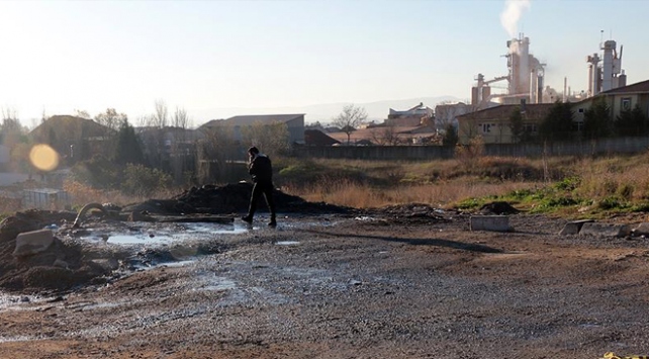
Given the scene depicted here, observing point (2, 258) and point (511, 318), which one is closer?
point (511, 318)

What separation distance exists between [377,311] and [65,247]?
19.4 ft

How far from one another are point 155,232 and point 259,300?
6098 millimetres

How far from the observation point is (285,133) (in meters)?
66.4

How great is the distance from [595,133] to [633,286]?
47.9 metres

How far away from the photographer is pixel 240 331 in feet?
21.7

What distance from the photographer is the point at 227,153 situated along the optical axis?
178ft

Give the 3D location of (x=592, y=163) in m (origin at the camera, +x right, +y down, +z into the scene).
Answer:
(14.49, -0.87, 36.25)

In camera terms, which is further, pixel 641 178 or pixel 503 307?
pixel 641 178

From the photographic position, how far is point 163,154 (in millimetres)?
59000

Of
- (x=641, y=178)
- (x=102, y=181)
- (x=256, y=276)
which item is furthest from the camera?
(x=102, y=181)

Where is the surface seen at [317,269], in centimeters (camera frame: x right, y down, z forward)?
(-9, 129, 960)

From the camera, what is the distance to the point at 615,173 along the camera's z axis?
20000mm

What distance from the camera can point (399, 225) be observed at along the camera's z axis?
48.5 feet

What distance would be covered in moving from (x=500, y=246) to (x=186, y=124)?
59.1m

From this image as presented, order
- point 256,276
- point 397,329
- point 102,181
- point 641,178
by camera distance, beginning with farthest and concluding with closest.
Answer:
point 102,181 → point 641,178 → point 256,276 → point 397,329

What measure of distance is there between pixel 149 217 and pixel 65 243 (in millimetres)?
4293

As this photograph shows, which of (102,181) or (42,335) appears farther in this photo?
(102,181)

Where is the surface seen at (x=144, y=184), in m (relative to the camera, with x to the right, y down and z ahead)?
(-10.69, 0.30, 39.78)

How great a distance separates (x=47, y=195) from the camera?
114 ft

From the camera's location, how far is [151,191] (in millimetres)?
35812

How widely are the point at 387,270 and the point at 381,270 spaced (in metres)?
0.09

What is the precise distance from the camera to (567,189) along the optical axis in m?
19.4
